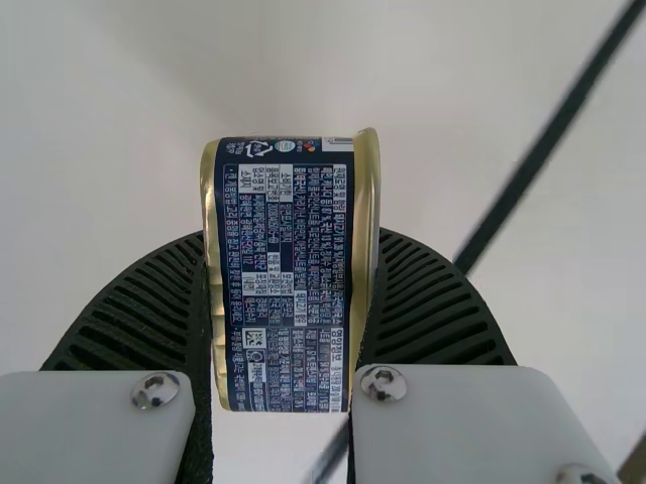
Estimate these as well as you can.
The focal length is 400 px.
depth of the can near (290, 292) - 10.8 cm
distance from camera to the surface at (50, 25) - 19.3 cm
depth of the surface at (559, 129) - 29.5 cm
